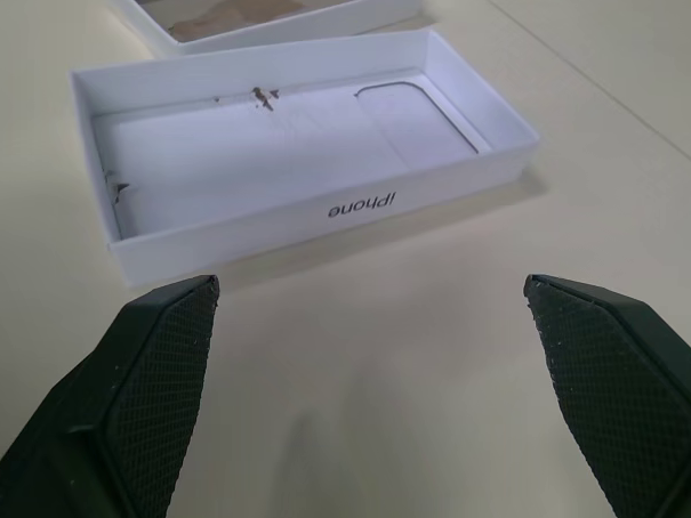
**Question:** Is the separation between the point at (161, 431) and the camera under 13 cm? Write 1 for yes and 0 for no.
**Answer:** 1

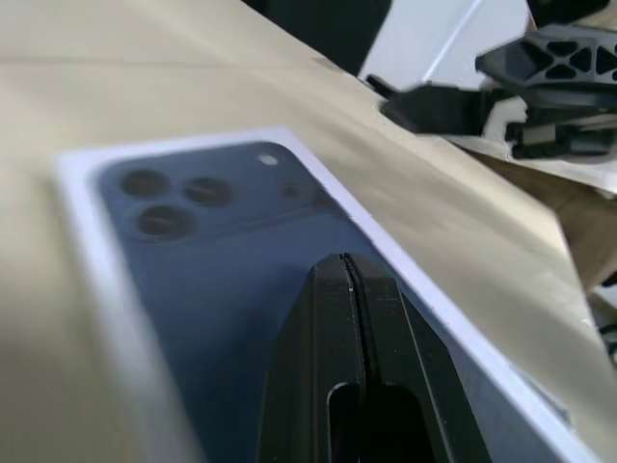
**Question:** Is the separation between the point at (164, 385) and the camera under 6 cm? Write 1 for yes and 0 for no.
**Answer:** 0

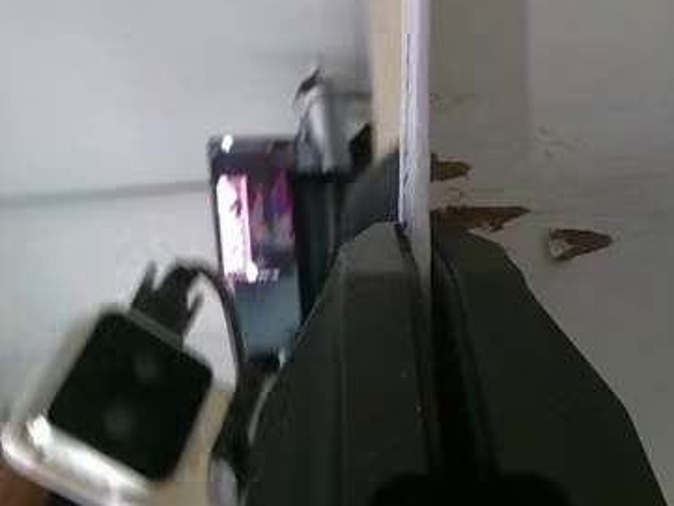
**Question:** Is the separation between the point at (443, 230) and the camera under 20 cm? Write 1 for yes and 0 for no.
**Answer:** 1

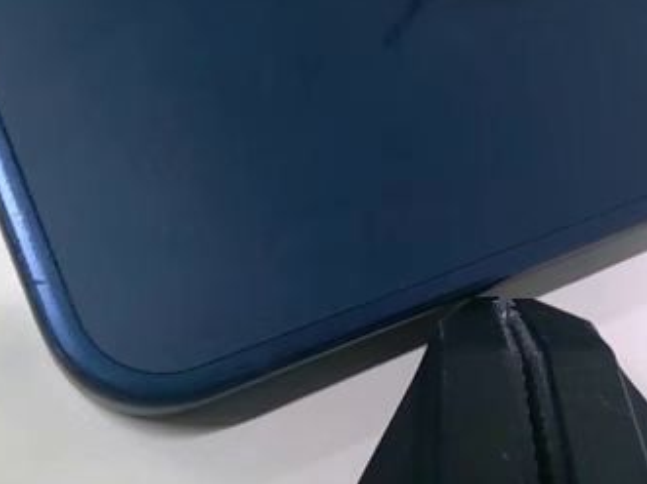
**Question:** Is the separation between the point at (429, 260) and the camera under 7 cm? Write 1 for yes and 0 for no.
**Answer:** 0

